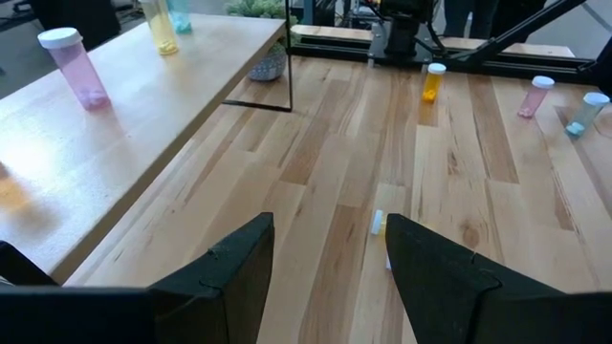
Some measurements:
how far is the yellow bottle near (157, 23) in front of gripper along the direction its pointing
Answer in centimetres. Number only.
26.1

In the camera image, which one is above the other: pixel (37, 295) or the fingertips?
the fingertips

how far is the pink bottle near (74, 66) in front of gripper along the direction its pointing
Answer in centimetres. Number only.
16.3

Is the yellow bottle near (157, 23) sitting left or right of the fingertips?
left

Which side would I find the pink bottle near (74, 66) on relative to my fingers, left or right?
left

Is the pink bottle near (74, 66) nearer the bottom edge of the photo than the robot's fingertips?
no

